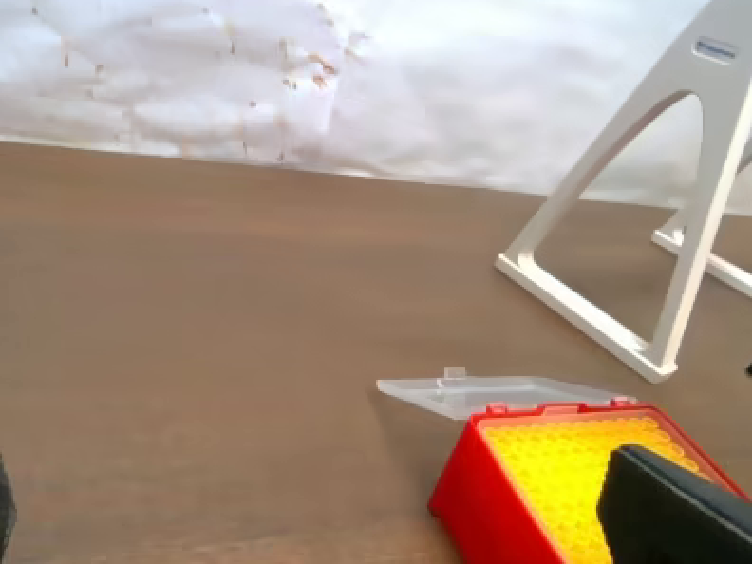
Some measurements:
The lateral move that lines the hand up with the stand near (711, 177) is ten inches to the right.
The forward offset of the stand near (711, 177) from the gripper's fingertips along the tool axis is thirteen inches.
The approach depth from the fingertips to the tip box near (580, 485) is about five inches.
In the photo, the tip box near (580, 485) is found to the right of the gripper.
